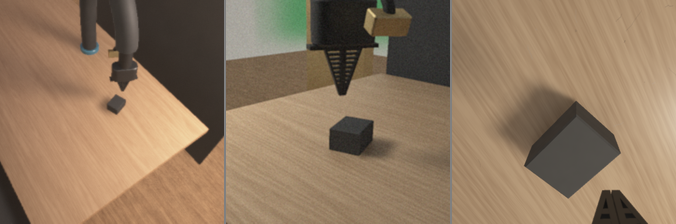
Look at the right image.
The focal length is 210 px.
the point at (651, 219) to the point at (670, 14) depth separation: 7.1 centimetres
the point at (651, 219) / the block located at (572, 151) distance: 14.6 centimetres
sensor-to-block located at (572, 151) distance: 16.6 centimetres
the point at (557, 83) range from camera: 18.5 centimetres
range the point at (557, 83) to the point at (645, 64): 7.7 centimetres
